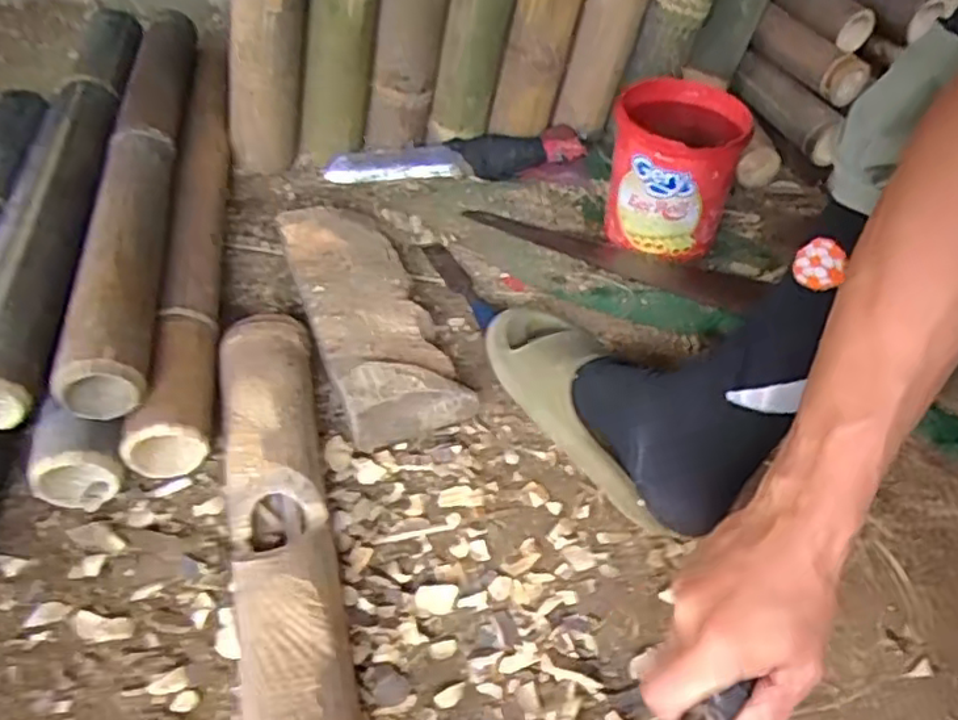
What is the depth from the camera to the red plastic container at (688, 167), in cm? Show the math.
Edge pixels: (679, 78), (679, 259)
Real size across the line of sight ~ 20.3 cm
Size in pixels = 259 - 78 = 181 px
Focal length ~ 760 px
Depth = focal length * real size / size in pixels = 760 * 20.3 / 181 = 85.2 cm
